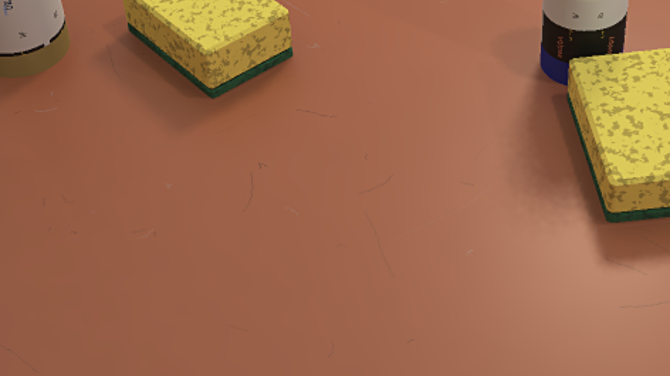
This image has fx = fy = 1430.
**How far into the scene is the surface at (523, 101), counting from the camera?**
76.0 cm.

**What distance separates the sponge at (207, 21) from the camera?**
77.4 cm.

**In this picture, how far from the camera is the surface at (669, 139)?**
69.0 cm.

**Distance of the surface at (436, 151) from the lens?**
73.5 cm.

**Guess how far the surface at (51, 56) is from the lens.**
80.5 cm.

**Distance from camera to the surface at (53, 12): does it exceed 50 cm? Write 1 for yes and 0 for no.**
1

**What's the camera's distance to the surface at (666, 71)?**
72.7 cm.

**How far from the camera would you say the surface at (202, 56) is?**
75.9 cm.

